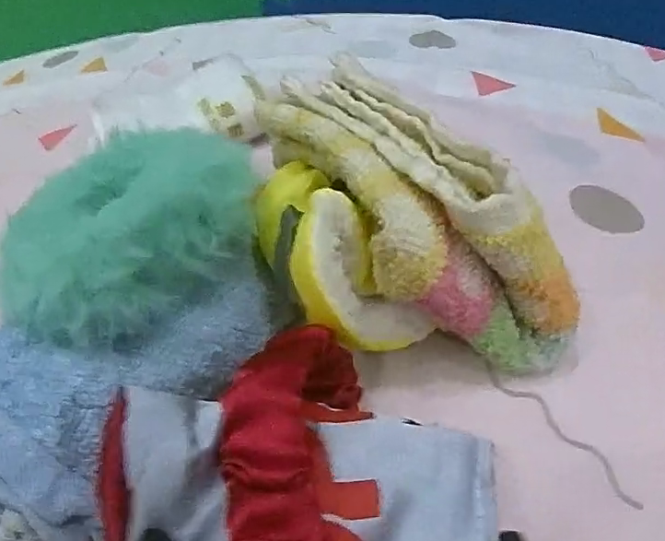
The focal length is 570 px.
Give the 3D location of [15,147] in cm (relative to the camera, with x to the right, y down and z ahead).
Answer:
(-18.5, -8.2, 29.5)

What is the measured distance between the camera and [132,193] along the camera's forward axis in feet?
0.445

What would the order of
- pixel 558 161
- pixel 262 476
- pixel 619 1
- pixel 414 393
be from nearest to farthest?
pixel 262 476 < pixel 414 393 < pixel 558 161 < pixel 619 1

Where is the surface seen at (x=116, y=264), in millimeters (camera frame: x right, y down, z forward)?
(-49, -3, 123)

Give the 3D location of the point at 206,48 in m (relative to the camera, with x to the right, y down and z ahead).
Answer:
(-0.086, -0.159, 0.372)

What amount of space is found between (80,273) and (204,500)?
6.1 centimetres

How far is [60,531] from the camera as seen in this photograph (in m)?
0.106

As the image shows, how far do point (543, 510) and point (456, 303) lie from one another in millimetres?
54

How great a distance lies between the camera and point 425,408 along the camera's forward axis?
0.144m

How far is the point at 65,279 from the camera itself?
12.4 cm

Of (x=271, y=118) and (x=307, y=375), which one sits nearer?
(x=307, y=375)

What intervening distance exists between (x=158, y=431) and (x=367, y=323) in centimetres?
5.4

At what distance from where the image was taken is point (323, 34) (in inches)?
14.58

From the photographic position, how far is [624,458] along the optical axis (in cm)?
12.9

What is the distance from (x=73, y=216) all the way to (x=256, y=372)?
71 millimetres

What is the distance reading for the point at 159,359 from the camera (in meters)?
0.132

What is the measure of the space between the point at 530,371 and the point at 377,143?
75 millimetres

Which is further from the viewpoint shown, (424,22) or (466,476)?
(424,22)

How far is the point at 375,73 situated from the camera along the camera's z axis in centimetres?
31.2

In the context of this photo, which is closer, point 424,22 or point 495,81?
point 495,81

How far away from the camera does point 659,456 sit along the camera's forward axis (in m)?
0.128

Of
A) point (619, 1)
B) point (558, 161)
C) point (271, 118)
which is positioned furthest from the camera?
point (619, 1)

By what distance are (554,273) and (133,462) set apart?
10.3cm
